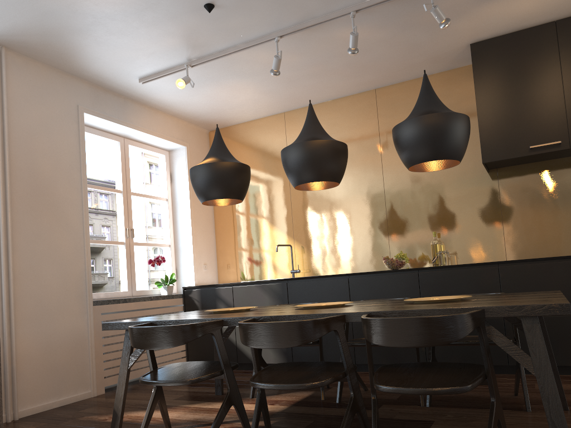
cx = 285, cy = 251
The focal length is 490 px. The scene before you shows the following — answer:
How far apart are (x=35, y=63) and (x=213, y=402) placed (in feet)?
10.1

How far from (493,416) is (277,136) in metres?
4.27

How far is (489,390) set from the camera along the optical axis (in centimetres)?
202

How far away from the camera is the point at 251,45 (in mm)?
3980

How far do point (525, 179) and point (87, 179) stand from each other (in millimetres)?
57855

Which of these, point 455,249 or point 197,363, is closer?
point 197,363

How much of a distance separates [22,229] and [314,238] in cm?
285

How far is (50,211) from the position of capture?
4006 mm

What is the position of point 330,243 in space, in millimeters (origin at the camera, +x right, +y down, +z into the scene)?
(490, -78, 5313)

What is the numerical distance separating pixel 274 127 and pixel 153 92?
1453 millimetres

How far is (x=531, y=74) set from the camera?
4030 millimetres

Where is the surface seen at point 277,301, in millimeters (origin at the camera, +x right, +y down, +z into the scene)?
(-79, 494, 4798)

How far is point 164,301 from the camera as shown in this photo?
508 centimetres

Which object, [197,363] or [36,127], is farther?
[36,127]

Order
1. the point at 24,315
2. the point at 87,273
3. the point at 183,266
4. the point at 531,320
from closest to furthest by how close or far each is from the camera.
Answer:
1. the point at 531,320
2. the point at 24,315
3. the point at 87,273
4. the point at 183,266

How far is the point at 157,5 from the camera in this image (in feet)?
11.0

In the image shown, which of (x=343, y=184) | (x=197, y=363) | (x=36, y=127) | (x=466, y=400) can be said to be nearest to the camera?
(x=197, y=363)

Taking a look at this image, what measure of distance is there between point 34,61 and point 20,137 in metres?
0.68

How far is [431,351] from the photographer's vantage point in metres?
3.18

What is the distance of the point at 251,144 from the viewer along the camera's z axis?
581cm

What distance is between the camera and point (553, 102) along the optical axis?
3.95 meters

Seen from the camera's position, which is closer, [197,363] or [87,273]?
[197,363]

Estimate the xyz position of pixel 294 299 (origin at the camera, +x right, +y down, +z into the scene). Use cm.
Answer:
(8, 46, 471)
